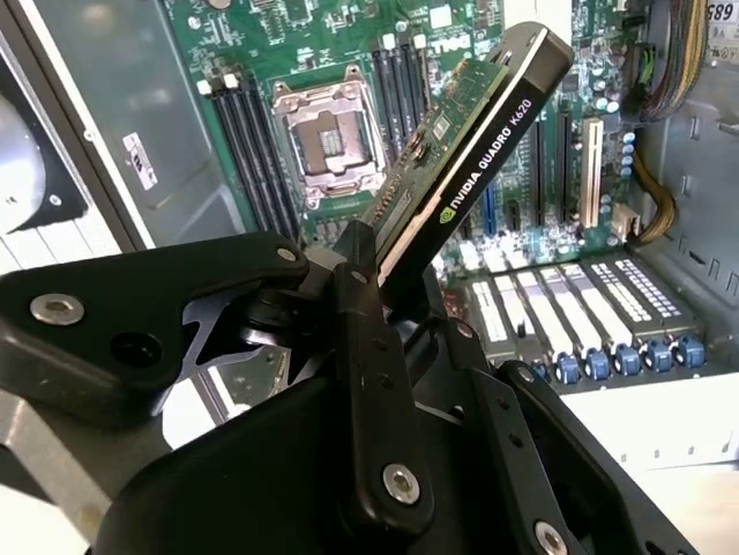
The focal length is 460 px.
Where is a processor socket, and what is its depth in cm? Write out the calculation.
Position in the image: (327, 121)
Opposite edges: (318, 86), (344, 195)
Span in pixels = √((344 - 318)² + (195 - 86)²) = 112 px
Physical span ≈ 8.4 cm
Depth = focal length × physical span / span in pixels = 460 × 8.4 / 112 = 34.5 cm
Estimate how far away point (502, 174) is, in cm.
36.6
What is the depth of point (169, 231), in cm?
27.6
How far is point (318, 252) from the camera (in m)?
0.12
